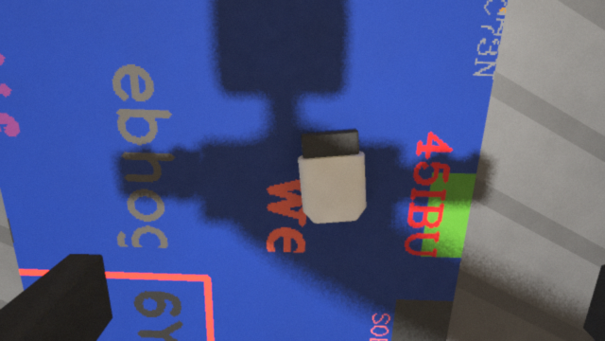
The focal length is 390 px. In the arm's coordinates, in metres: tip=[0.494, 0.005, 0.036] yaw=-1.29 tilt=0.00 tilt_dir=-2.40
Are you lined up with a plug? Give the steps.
Plug: pixel (332, 176)
Where the gripper would land: (327, 163)
Offset right in the image ≈ 0.002 m
Offset up in the image ≈ -0.007 m
Image right, in the arm's axes = (cos(yaw), sin(yaw)) = (cos(-1.29), sin(-1.29)) = (0.277, -0.961)
Image up, in the arm's axes = (-sin(yaw), cos(yaw)) = (0.961, 0.277)
Move = offset right · image right + offset up · image up = 0.002 · (0.277, -0.961) + (-0.007) · (0.961, 0.277) = (-0.006, -0.004) m
Target = tip + move = (0.494, 0.005) + (-0.006, -0.004) = (0.488, 0.001) m
Distance to move = √((-0.006)² + (-0.004)²) = 0.007 m
Lined up (within 0.02 m)? 0.007 < 0.02, so yes
